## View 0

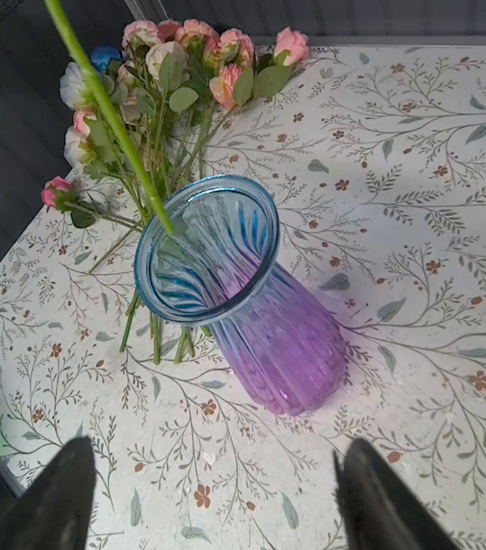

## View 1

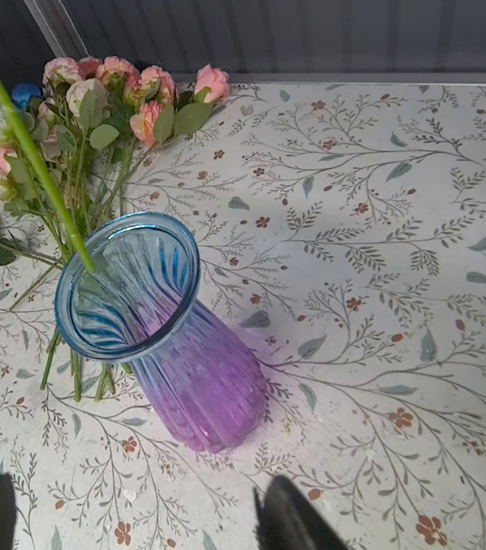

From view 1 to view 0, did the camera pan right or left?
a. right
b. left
b.
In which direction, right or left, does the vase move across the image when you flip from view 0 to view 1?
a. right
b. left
b.
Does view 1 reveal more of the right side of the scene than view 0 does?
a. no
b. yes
b.
